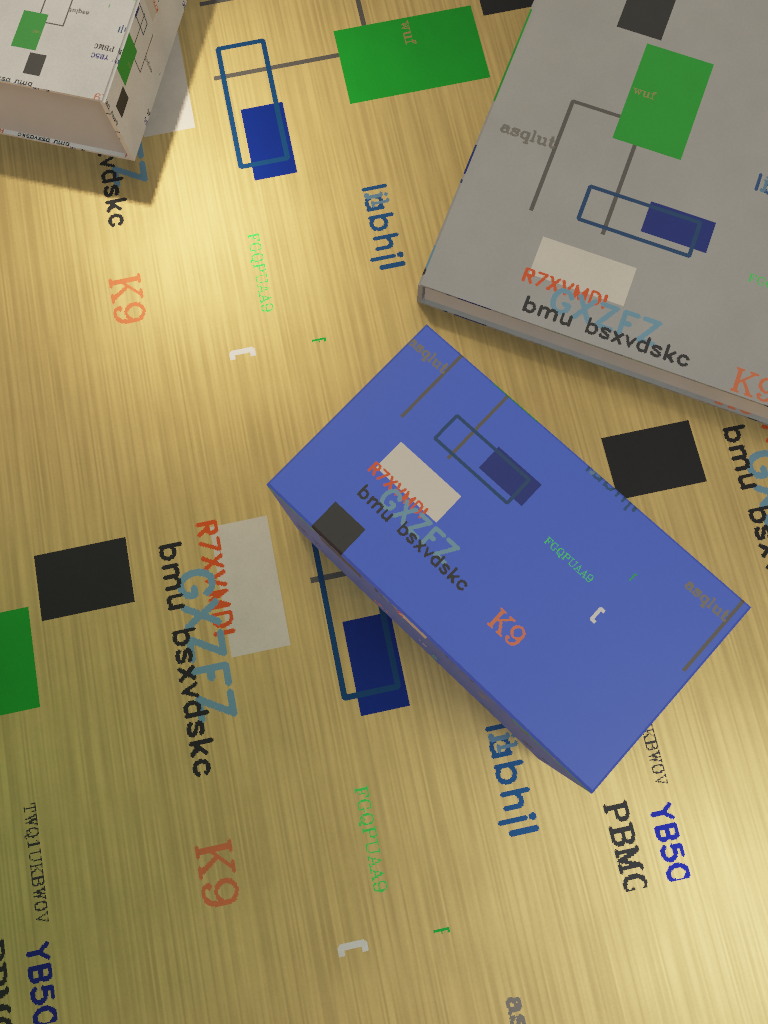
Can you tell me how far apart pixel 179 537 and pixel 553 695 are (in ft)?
0.520

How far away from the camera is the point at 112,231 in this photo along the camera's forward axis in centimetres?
32.1

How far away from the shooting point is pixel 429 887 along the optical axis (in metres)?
0.270

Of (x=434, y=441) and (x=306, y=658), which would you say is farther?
(x=306, y=658)

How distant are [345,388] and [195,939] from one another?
0.210m

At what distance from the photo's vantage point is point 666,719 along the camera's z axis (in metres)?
0.280

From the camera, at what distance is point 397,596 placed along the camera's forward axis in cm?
21.3

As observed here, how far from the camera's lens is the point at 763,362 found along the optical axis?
29.0 centimetres

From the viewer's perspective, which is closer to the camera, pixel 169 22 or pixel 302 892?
pixel 302 892

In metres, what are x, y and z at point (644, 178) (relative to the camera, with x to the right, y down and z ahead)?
(0.105, -0.135, 0.306)

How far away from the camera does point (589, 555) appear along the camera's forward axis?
0.704 feet

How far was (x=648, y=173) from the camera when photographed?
1.006ft

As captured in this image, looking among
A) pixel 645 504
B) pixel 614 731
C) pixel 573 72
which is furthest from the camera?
pixel 573 72

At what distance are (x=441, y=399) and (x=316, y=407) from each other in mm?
92

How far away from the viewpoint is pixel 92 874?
0.271 meters

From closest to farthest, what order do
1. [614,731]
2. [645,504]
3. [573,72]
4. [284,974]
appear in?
1. [614,731]
2. [284,974]
3. [645,504]
4. [573,72]

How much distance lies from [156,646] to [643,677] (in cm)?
17.6

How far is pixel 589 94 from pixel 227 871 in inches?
13.21

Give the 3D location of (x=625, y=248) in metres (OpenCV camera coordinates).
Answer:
(0.096, -0.104, 0.300)

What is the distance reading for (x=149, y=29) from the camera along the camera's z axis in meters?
0.315

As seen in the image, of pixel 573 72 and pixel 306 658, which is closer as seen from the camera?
pixel 306 658

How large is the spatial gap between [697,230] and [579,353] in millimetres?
66

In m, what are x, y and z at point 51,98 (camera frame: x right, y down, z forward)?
(-0.132, -0.164, 0.301)
